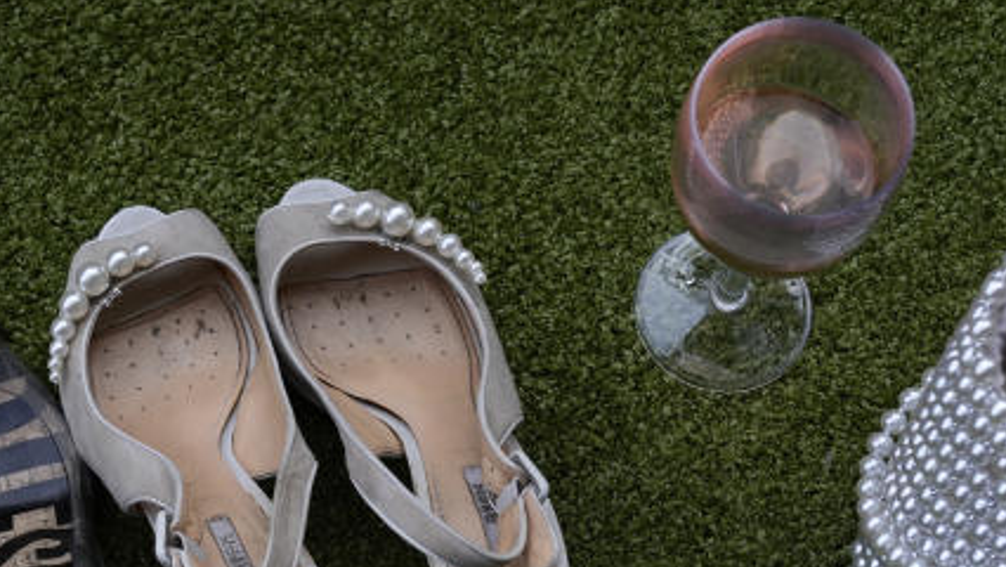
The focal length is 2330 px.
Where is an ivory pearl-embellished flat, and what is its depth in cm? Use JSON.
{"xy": [194, 433], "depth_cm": 100.6}
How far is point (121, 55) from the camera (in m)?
1.099
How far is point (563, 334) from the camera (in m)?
1.049
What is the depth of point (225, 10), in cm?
110.3
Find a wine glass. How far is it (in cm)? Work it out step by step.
Position in the image: (768, 197)
Edge pixels: (688, 381), (844, 27)
Size in pixels = √((844 − 688)² + (381 − 27)²) = 387 px
True size ≈ 15.3 cm
Depth = focal length × true size ÷ size in pixels = 2330 × 15.3 ÷ 387 = 92.1 cm
